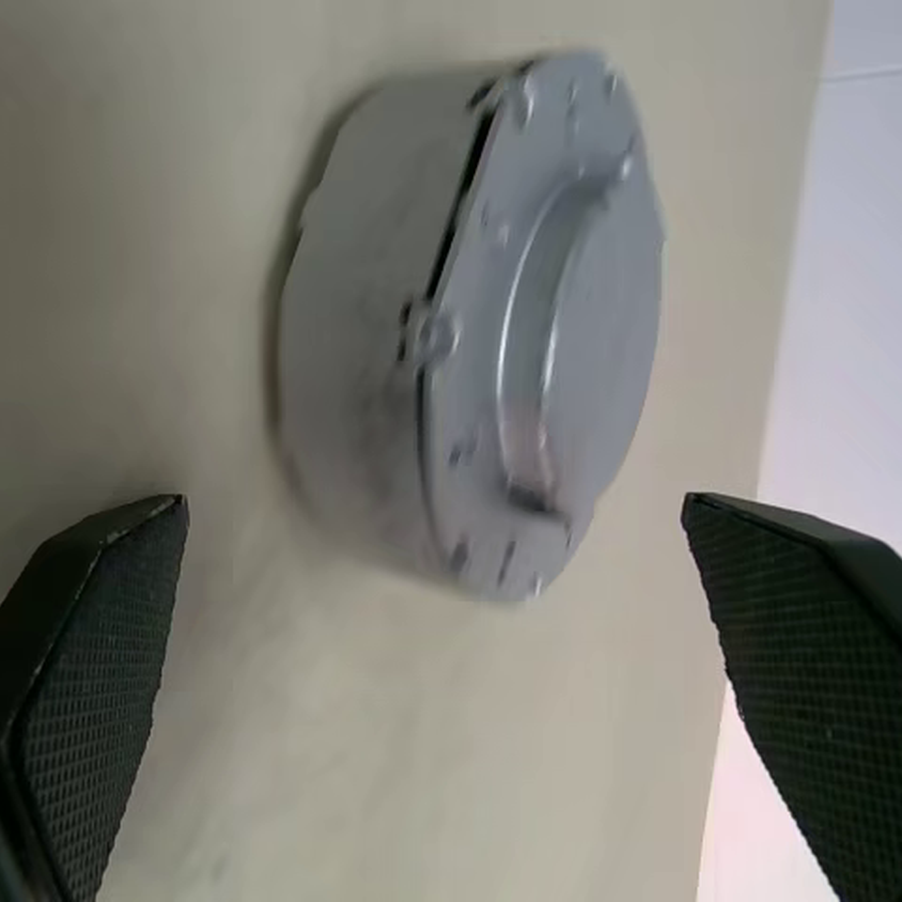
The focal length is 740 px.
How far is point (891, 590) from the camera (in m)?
0.067
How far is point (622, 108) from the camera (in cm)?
11.7
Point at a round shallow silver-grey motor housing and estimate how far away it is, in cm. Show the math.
Location: (489, 192)
Edges: (449, 579), (488, 70)
Size in pixels = √((488 − 449)² + (579 − 70)²) = 510 px
Physical size ≈ 6.9 cm
Distance = focal length × physical size ÷ size in pixels = 740 × 6.9 ÷ 510 = 10.0 cm
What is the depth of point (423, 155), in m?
0.097
